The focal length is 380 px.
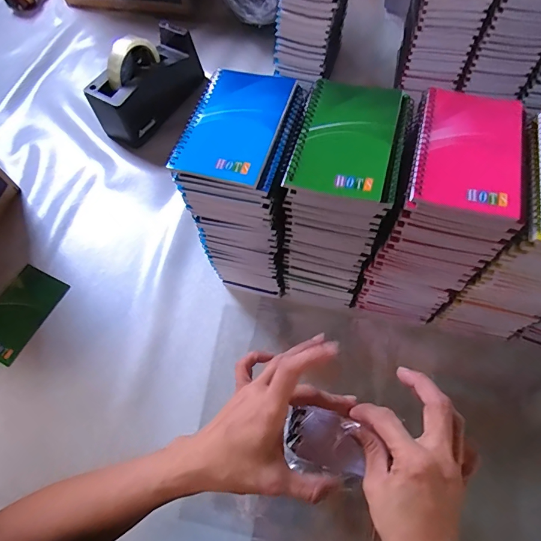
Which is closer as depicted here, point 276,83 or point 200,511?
point 276,83

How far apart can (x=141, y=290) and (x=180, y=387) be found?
0.150 metres

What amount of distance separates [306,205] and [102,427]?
0.372 metres

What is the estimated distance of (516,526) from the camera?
0.403 metres

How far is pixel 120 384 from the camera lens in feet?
1.597

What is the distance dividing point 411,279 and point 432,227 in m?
0.091

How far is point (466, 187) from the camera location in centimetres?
31.4

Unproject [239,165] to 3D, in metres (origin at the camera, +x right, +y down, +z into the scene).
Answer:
(-0.027, -0.089, 0.329)

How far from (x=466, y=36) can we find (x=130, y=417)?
70.0 centimetres

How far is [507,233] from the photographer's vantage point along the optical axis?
1.025 feet

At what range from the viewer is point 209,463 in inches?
11.19

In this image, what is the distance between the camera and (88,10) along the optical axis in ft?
2.556

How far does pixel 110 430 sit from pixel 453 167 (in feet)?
1.552

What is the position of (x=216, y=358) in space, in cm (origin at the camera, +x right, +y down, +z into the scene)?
(-7.1, 11.5, 49.6)

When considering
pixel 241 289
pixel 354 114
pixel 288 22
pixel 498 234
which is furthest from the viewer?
pixel 288 22

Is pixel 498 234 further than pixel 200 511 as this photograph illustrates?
No

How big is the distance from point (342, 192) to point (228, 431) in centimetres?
21.1

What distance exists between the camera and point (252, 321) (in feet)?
1.729

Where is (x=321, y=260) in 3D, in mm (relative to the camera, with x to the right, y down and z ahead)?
(57, -11, 428)

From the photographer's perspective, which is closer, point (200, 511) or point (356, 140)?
point (356, 140)

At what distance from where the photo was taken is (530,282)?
36.1cm

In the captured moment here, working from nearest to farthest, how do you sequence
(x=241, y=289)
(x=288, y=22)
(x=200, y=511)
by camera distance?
(x=200, y=511) → (x=241, y=289) → (x=288, y=22)

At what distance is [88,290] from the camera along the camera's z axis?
0.543 metres
